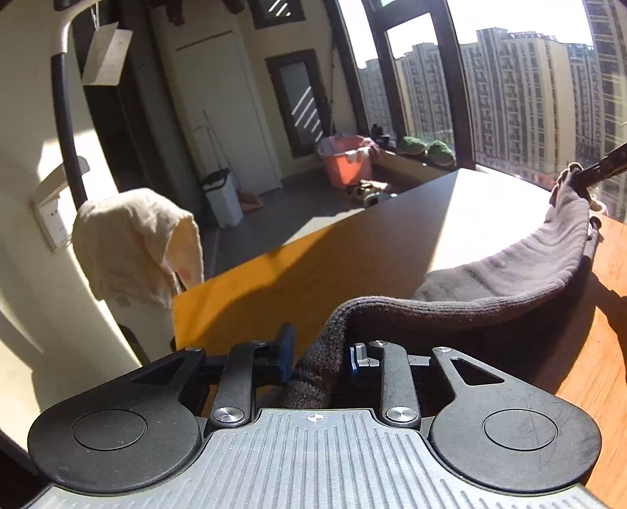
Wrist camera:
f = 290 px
- Tell me how far into the scene the spot at (256, 80) sits, measured from the camera.
[A] 139 cm
[B] 91 cm
[C] 214 cm
- C
- Tell me how far into the scene the spot at (274, 166) sits, measured from the camera.
[A] 388 cm
[B] 161 cm
[C] 250 cm
[D] 104 cm
- C
- Tell me how far into the scene the spot at (210, 138) sits, measured from the camera.
[A] 220 cm
[B] 397 cm
- A
- Tell me how far into the scene the spot at (140, 176) sits, measured from the camera.
[A] 148 cm
[B] 91 cm
[C] 56 cm
- A
